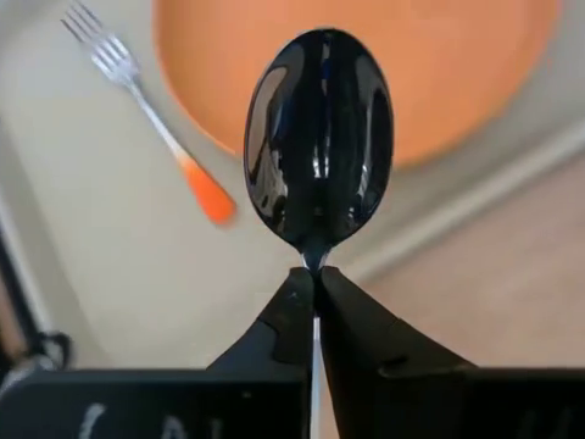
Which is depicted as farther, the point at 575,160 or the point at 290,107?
the point at 575,160

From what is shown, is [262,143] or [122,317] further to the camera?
[122,317]

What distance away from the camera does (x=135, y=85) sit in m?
0.32

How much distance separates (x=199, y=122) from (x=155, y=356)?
0.17 metres

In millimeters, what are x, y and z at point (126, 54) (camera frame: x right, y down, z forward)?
(-140, -139, 326)

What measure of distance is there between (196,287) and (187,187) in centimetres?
7.6

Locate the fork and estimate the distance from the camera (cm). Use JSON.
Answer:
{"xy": [148, 104], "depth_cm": 31.6}

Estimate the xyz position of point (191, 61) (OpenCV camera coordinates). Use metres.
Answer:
(-0.075, -0.117, 0.289)

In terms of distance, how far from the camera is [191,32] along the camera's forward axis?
291 mm

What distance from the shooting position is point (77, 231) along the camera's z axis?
12.09 inches

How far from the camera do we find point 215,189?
295 millimetres

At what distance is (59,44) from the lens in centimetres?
33.8

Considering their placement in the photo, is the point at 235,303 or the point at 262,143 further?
the point at 235,303

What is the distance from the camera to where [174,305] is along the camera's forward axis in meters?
0.29

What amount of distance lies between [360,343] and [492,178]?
0.22 metres

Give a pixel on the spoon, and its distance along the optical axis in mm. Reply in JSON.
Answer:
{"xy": [318, 134], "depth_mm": 102}

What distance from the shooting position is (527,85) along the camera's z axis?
10.57 inches

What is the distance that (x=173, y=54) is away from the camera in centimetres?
28.8

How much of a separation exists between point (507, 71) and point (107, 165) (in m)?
0.29
